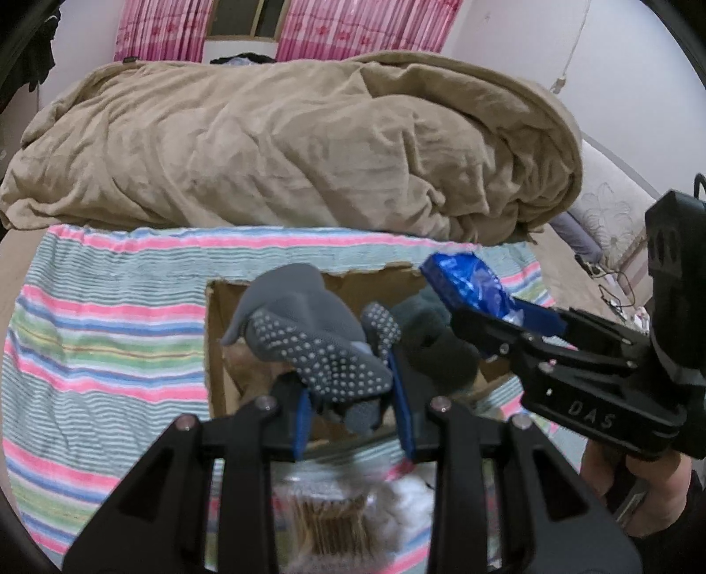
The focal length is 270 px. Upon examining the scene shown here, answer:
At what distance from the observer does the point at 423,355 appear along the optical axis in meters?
0.219

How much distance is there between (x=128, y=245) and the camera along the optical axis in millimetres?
222

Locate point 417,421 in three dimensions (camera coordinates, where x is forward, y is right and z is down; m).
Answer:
(0.072, 0.020, 0.040)

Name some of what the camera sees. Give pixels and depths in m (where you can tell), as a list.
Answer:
- grey dotted grip sock [308,345]: 0.094 m
- striped towel [102,345]
- open cardboard box [216,353]: 0.165 m
- tan blanket [287,146]: 0.298 m
- pack [467,282]: 0.145 m

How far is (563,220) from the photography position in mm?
894

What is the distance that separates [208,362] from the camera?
0.457 ft

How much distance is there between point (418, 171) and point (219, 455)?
38.5 cm

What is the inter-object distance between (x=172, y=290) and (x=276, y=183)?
174mm

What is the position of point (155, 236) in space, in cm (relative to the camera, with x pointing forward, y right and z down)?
(24.1, -21.9, -5.6)

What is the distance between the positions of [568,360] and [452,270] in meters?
0.083

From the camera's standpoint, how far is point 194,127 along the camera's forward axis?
0.945 feet

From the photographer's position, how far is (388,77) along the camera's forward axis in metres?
0.374

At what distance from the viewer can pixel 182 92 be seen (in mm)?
322

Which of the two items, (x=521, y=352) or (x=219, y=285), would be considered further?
(x=219, y=285)

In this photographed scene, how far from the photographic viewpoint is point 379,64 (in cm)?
39.0

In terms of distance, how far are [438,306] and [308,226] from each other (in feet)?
0.629

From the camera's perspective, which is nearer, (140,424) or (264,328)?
(264,328)
